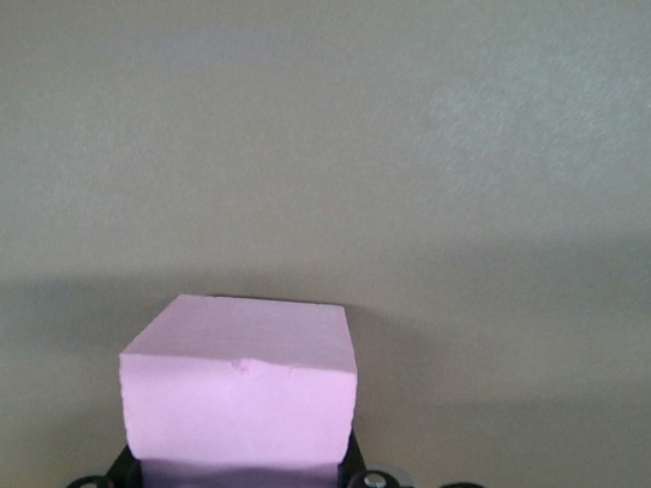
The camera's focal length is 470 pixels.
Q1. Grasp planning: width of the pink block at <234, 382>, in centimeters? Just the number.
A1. 5.8

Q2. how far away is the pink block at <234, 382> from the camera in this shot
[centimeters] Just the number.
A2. 11.4

